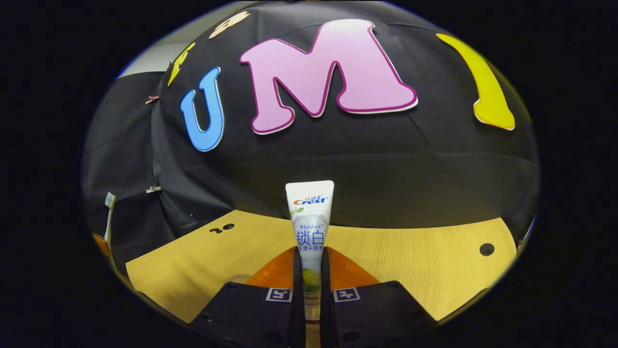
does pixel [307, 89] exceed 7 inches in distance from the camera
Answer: yep
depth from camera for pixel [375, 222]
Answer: 14.7 inches
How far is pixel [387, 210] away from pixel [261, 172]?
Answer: 14.0 inches
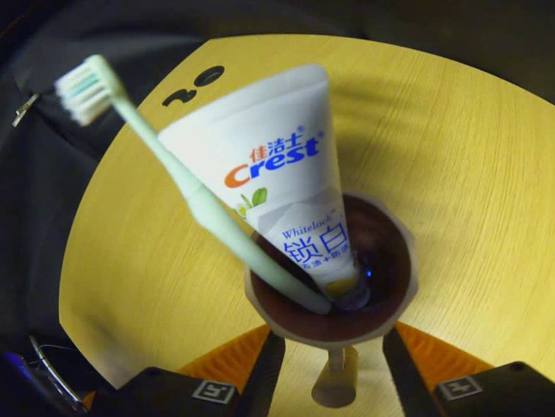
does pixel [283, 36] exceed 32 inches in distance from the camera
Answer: nope
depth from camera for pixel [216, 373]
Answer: 3.2 inches
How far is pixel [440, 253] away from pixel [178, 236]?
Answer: 10.3 inches
